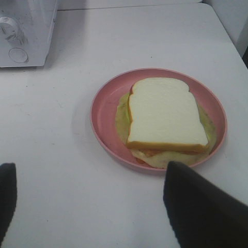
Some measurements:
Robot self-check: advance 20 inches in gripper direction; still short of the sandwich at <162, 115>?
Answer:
Nope.
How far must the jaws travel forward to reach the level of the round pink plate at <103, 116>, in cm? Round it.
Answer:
Estimated 31 centimetres.
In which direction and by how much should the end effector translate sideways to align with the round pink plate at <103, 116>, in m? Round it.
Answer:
I'd say 0.03 metres to the right.
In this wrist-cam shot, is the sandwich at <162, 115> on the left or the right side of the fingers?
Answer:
Right.
